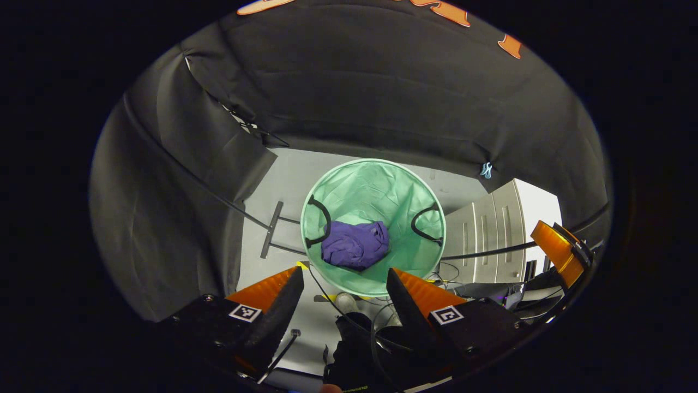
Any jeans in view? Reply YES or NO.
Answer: NO
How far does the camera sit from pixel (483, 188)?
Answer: 1.010 m
